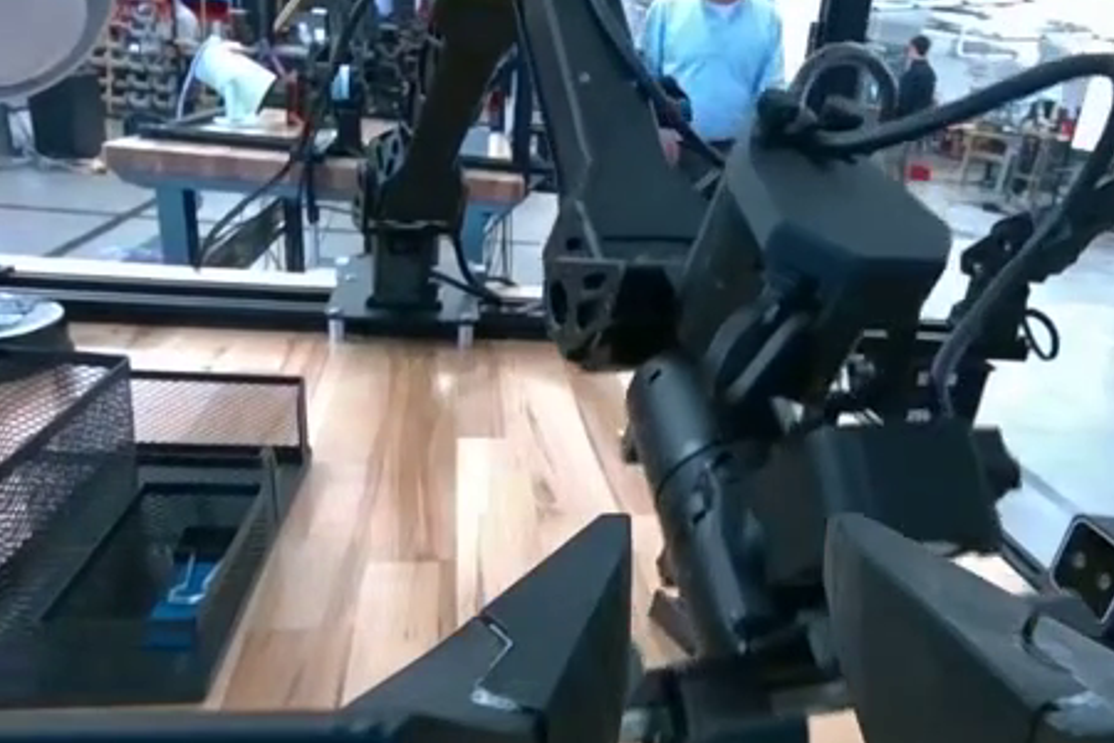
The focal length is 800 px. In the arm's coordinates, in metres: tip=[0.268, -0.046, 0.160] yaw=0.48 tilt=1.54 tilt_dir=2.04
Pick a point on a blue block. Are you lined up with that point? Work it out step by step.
Blue block: at (186, 583)
Where the gripper would land if it went straight down: below the image
Offset right in the image ~ -0.212 m
Offset up in the image ~ 0.212 m
Image right, in the arm's axes = (cos(yaw), sin(yaw)) = (cos(0.48), sin(0.48)) = (0.887, 0.462)
Image up, in the arm's axes = (-sin(yaw), cos(yaw)) = (-0.462, 0.887)
Move = offset right * image right + offset up * image up = -0.212 * (0.887, 0.462) + 0.212 * (-0.462, 0.887) = (-0.286, 0.090) m
Target = tip + move = (0.268, -0.046) + (-0.286, 0.090) = (-0.018, 0.044) m
Length of the move = sqrt((-0.286)**2 + 0.090**2) = 0.300 m
Lined up (within 0.02 m)? 0.300 >= 0.02, so no
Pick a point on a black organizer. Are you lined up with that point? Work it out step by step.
Black organizer: at (48, 533)
Where the gripper would land if it went straight down: below the image
Offset right in the image ~ -0.241 m
Offset up in the image ~ 0.176 m
Image right, in the arm's axes = (cos(yaw), sin(yaw)) = (cos(0.48), sin(0.48)) = (0.887, 0.462)
Image up, in the arm's axes = (-sin(yaw), cos(yaw)) = (-0.462, 0.887)
Move = offset right * image right + offset up * image up = -0.241 * (0.887, 0.462) + 0.176 * (-0.462, 0.887) = (-0.295, 0.045) m
Target = tip + move = (0.268, -0.046) + (-0.295, 0.045) = (-0.027, -0.001) m
Length of the move = sqrt((-0.295)**2 + 0.045**2) = 0.298 m
Lined up (within 0.02 m)? 0.298 >= 0.02, so no
